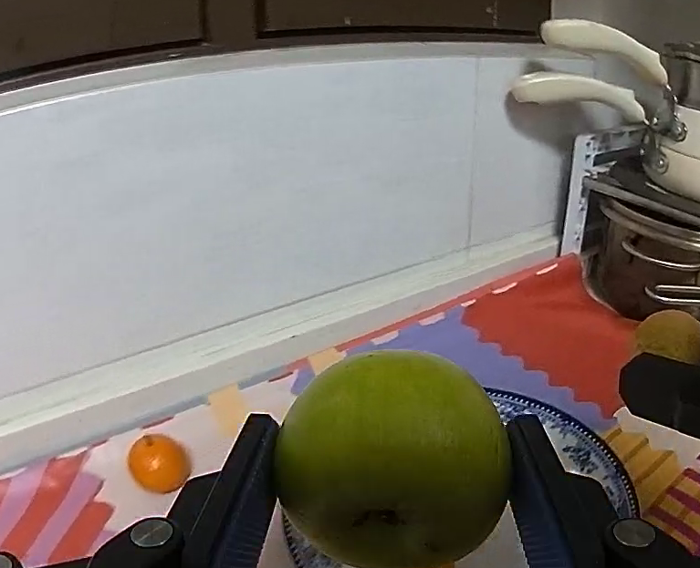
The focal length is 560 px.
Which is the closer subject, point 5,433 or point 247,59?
point 5,433

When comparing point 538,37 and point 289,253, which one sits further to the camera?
point 538,37

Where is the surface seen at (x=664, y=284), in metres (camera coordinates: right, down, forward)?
(0.269, 0.001, 0.429)

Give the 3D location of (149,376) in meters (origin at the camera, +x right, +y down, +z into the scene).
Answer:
(-0.145, 0.066, 0.383)

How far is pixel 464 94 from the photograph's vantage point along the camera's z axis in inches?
17.89

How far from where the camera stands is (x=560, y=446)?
0.35m

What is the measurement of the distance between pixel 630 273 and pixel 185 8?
1.491 ft

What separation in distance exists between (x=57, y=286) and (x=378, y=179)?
0.835ft

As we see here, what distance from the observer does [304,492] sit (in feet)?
0.32

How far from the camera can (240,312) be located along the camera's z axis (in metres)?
0.42

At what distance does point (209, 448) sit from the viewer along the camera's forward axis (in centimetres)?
37.8

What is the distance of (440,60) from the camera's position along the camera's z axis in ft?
1.40

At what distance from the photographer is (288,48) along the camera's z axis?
419 mm

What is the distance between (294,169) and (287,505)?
321mm

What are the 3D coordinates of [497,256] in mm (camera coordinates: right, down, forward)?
(147, -27, 548)

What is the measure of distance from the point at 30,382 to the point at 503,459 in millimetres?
351

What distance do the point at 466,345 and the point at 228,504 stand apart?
0.41 m

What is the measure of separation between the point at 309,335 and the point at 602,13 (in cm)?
45.7

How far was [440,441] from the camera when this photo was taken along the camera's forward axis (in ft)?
0.31

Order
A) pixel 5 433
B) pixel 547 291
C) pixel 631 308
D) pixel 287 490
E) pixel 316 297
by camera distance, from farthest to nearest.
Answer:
1. pixel 547 291
2. pixel 631 308
3. pixel 316 297
4. pixel 5 433
5. pixel 287 490

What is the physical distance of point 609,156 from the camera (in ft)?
1.77

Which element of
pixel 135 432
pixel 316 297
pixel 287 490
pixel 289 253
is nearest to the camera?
pixel 287 490
